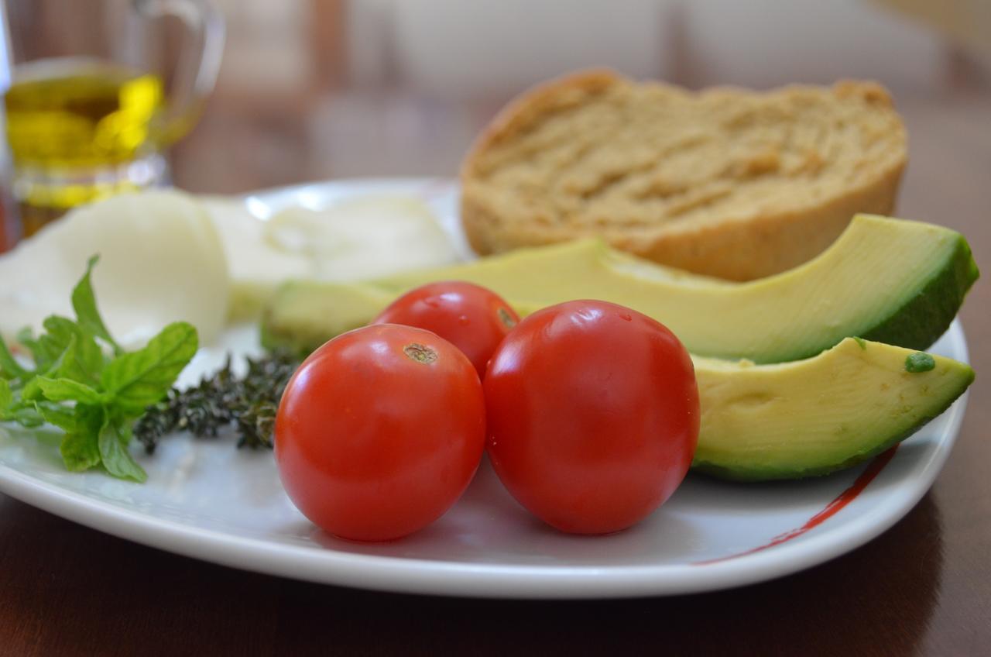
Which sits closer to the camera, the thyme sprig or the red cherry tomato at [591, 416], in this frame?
The red cherry tomato is nearer.

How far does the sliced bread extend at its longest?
I'd say 0.093 m.

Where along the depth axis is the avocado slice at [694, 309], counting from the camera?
Somewhere near 0.264 m.

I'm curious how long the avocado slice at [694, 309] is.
0.110 m end to end.

